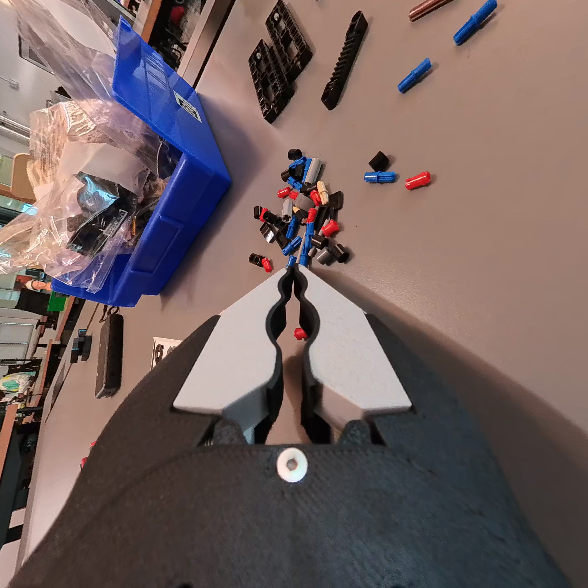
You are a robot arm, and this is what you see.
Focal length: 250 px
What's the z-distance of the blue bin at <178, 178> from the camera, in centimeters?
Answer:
Around 20.5 cm
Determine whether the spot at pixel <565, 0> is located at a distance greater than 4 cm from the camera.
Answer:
Yes
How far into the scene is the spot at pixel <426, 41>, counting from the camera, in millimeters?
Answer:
Around 127 mm
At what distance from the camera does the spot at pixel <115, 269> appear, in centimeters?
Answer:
Around 30.7 cm
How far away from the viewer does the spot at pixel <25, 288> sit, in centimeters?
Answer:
Around 397.1 cm
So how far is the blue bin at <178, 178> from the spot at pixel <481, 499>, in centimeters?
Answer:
Around 24.6 cm
